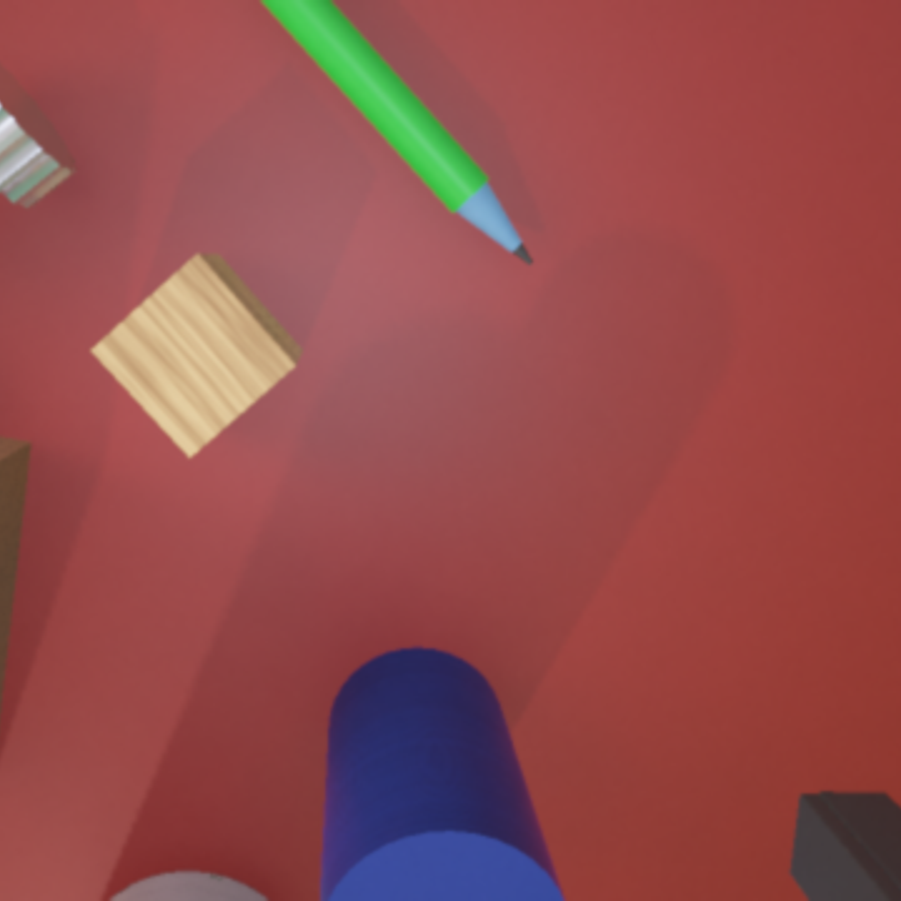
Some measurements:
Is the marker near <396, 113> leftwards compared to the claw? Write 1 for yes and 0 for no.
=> 0
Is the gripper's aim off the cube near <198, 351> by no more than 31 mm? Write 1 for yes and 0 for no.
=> 0
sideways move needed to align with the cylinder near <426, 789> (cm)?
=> Just about 1.6 cm right.
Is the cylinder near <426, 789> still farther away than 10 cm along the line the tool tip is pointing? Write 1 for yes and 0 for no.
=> 0
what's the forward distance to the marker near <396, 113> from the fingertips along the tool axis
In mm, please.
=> Around 125 mm to go.
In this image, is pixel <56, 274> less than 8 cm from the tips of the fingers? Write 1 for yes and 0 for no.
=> 0
